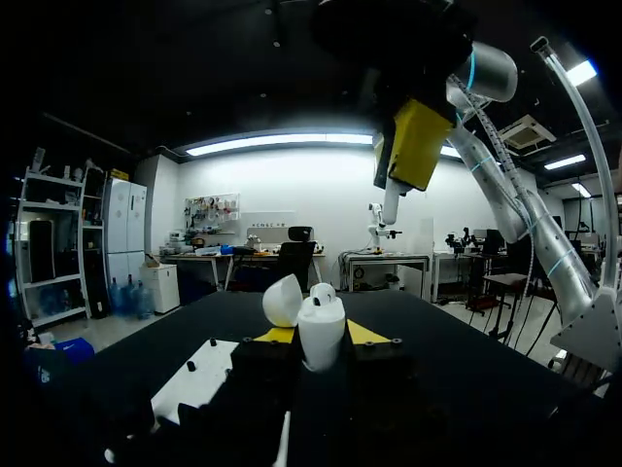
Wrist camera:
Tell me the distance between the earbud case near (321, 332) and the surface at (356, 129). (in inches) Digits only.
121.6
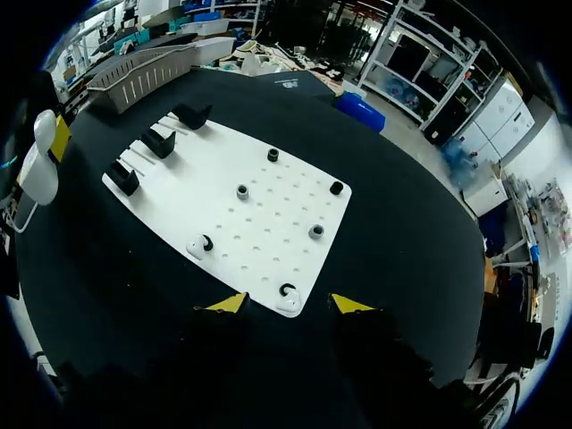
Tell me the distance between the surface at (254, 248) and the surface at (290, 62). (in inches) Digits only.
42.0
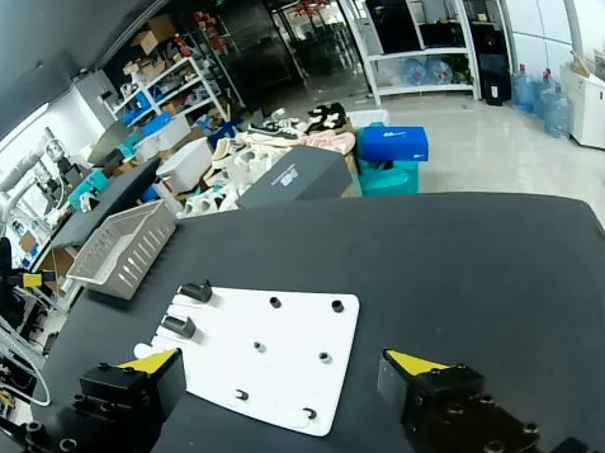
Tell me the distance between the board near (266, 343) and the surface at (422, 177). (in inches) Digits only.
63.5
